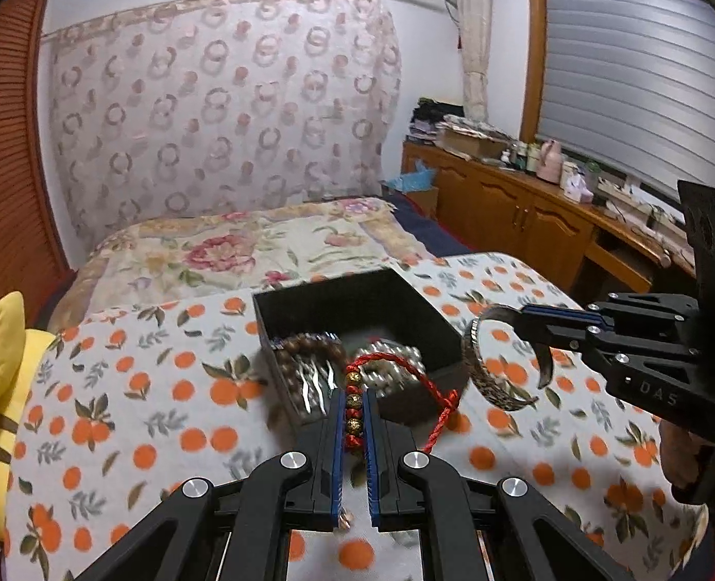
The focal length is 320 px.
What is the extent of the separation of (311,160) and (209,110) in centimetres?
76.4

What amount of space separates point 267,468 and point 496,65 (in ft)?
8.023

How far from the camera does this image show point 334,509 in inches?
2.47

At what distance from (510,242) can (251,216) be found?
126.2 cm

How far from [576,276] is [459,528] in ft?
4.858

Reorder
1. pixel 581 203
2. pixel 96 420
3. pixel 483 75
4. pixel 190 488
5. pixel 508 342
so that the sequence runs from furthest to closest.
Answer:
pixel 483 75, pixel 581 203, pixel 508 342, pixel 96 420, pixel 190 488

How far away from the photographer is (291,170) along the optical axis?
1.979 m

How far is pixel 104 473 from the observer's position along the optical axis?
145 millimetres

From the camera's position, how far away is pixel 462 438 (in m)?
0.208

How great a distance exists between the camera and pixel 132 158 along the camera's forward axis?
1.449 metres

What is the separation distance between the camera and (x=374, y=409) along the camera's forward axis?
0.103 metres

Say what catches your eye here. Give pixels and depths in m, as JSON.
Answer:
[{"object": "box", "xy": [437, 325], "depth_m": 0.239}]

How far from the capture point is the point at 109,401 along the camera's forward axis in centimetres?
19.9

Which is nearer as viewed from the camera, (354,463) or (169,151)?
(354,463)

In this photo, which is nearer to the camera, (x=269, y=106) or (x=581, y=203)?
(x=581, y=203)

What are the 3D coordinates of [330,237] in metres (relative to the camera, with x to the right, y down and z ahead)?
(-0.100, -0.197, 1.166)

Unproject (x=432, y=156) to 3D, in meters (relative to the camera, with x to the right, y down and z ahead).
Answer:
(0.496, -0.897, 1.934)

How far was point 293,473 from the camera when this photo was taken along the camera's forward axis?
7.0 centimetres
